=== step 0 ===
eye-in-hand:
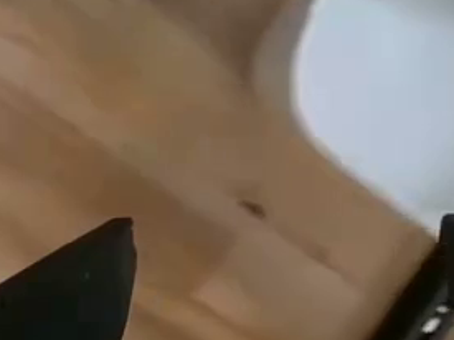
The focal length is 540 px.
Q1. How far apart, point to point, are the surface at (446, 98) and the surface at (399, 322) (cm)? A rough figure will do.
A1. 11 cm

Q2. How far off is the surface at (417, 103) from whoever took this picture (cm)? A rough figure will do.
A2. 25 cm

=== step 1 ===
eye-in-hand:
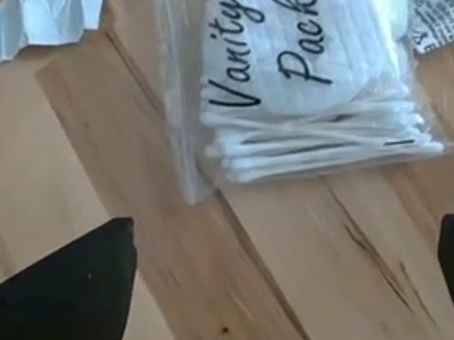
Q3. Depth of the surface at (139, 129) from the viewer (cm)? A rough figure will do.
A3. 22 cm

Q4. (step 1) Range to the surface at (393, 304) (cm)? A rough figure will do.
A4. 19 cm

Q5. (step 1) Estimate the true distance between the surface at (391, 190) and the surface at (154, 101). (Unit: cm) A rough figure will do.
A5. 10 cm

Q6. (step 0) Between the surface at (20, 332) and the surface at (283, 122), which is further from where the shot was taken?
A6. The surface at (283, 122)

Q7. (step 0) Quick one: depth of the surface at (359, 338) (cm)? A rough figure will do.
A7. 26 cm

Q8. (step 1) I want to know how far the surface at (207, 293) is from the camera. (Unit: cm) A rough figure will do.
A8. 21 cm

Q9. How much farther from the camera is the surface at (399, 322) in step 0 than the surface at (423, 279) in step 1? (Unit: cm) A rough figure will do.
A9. 7 cm

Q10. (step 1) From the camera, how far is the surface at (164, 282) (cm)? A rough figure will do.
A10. 21 cm

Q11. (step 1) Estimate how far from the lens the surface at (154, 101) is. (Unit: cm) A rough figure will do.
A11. 22 cm

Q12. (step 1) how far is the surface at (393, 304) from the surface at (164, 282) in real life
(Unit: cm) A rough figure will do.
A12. 9 cm

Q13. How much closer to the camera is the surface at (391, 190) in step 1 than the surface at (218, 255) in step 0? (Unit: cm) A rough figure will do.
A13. 4 cm

